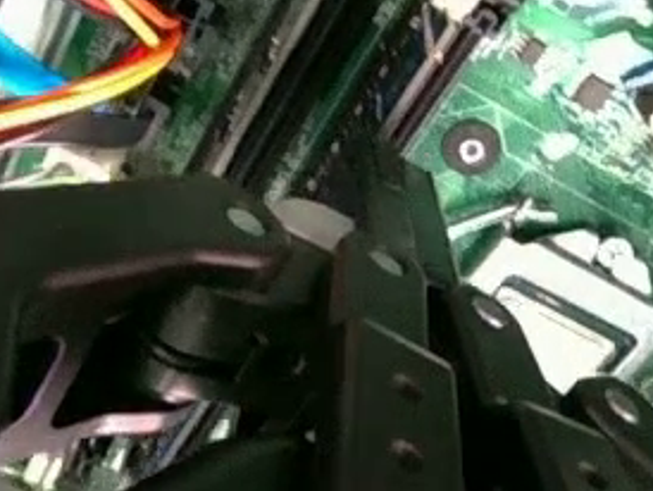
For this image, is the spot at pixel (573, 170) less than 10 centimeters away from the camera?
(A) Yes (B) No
B

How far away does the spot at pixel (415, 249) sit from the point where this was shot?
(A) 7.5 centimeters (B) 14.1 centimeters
B

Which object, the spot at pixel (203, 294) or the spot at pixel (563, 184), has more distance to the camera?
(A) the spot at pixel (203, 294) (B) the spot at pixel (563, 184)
B

